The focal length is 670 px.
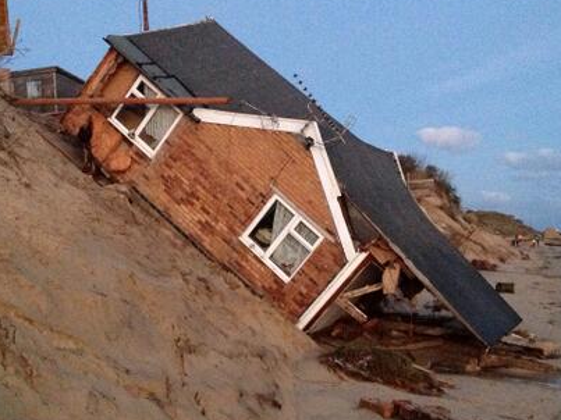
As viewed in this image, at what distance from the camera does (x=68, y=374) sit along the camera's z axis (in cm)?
570

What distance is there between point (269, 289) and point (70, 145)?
567 cm

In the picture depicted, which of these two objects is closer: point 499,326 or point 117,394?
point 117,394

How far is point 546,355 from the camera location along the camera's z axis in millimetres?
13845

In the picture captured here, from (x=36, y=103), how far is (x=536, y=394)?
10797mm

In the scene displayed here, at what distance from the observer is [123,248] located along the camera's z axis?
377 inches

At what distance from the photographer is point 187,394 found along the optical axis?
6.66 m

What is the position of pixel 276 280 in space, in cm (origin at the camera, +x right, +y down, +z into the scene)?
(-8, 130, 1233)

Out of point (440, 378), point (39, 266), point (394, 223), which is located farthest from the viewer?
point (394, 223)

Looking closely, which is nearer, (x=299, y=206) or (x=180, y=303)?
(x=180, y=303)

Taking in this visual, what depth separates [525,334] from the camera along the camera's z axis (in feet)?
51.4

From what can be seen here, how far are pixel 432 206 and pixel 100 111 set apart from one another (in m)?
28.9

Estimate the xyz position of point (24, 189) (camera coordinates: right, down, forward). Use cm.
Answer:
(-341, -27, 881)

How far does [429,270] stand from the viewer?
12.1 metres

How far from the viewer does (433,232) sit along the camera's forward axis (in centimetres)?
1807

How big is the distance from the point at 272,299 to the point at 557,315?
37.6ft

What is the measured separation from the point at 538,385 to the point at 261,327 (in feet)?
15.6

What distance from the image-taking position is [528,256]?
48.8 m

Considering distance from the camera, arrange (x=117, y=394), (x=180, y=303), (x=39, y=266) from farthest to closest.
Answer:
1. (x=180, y=303)
2. (x=39, y=266)
3. (x=117, y=394)

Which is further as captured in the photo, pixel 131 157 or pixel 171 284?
pixel 131 157

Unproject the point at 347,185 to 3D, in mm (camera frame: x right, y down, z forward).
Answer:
(1229, -444, 12443)

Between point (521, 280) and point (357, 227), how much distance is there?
67.0 ft

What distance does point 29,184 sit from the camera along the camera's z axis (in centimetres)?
931
